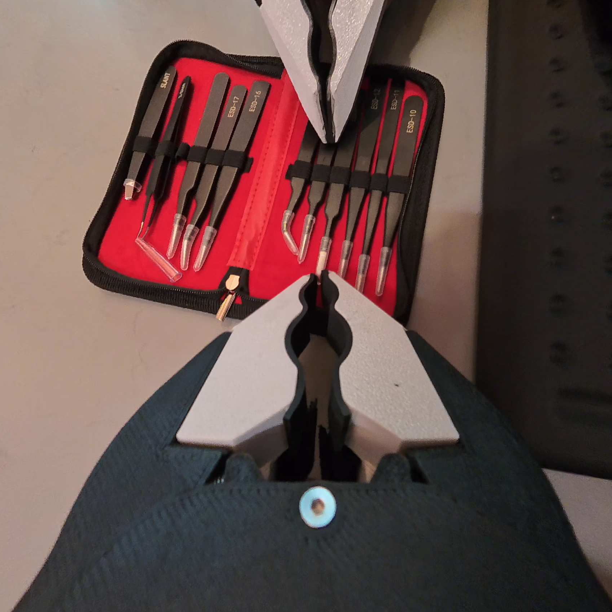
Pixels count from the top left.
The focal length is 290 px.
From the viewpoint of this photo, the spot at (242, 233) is 16.7 centimetres away.
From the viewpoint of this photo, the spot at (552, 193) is 13.5 centimetres away.
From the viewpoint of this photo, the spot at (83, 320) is 17.5 centimetres away.
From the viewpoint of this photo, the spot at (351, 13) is 13.0 centimetres away.
